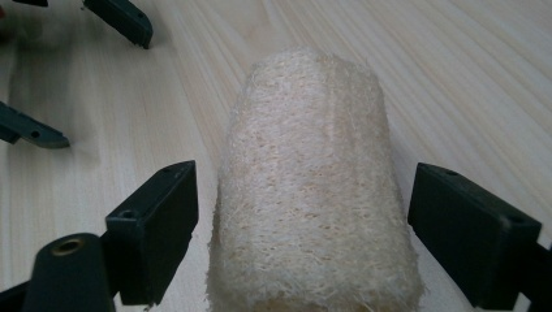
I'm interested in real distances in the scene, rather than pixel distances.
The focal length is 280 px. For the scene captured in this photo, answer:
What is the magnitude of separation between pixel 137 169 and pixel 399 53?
0.540 feet

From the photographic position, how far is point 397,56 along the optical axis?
16.9 cm

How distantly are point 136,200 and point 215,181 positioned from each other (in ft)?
0.248

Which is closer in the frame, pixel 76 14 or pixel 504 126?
pixel 504 126

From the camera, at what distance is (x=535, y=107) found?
0.475ft

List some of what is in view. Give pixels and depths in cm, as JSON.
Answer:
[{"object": "loofah", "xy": [313, 182], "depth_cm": 7.5}]

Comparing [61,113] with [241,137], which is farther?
[61,113]

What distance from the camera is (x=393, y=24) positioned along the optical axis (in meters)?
0.181

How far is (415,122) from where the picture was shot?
0.147 m

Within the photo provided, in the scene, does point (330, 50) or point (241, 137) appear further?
point (330, 50)

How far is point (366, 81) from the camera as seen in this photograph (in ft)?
0.317

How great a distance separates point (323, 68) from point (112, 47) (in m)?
0.177

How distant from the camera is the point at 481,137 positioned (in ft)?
0.460

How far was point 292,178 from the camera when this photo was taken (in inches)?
3.00

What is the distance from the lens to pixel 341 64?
3.72 inches

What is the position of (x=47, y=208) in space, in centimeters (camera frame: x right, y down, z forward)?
(-11.9, 2.8, 14.7)

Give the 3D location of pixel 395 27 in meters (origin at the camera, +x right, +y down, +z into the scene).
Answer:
(0.076, -0.082, 0.180)

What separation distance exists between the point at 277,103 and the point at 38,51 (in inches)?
8.65
